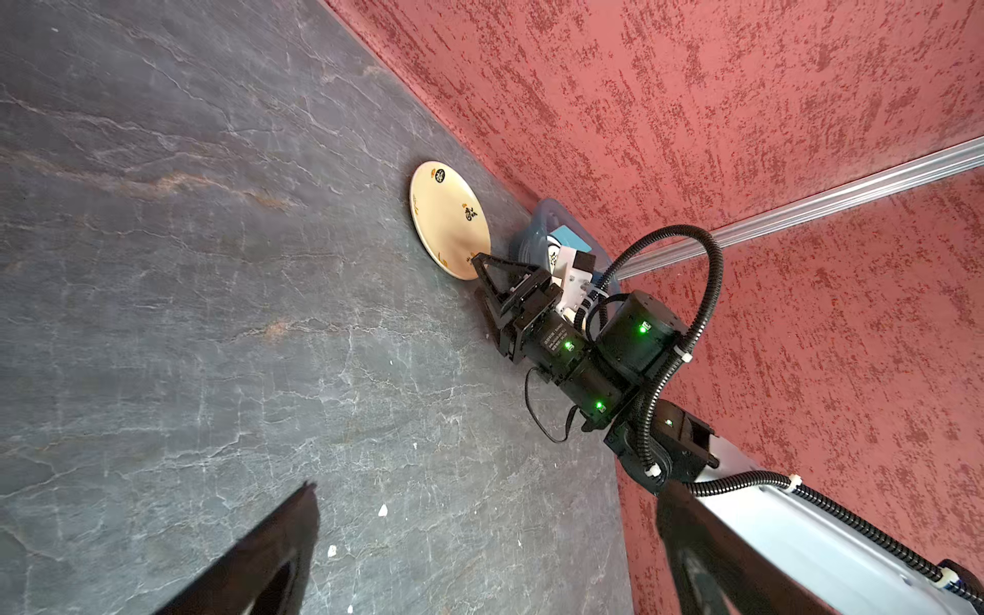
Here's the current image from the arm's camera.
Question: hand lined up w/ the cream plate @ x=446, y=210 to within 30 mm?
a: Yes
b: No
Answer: b

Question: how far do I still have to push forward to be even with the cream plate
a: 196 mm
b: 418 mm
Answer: b

